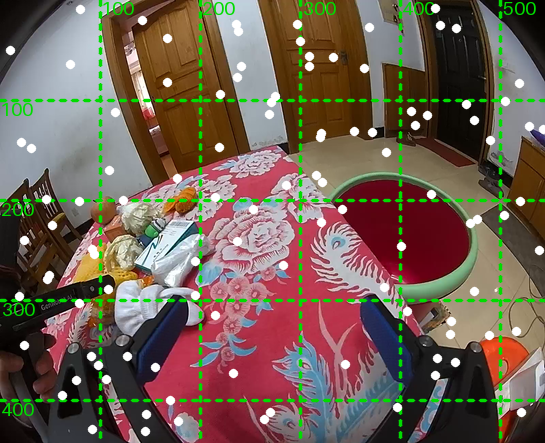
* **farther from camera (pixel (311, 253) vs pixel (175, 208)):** Pixel (175, 208)
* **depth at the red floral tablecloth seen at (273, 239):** 0.236 meters
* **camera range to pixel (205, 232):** 0.270 meters
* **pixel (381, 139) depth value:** 1.896 meters
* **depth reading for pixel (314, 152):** 1.820 meters
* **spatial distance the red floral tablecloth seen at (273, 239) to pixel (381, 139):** 2.300 meters
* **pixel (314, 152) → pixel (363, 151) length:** 0.460 meters
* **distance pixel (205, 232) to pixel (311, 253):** 0.144 meters
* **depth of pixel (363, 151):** 1.693 meters
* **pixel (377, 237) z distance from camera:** 0.405 meters
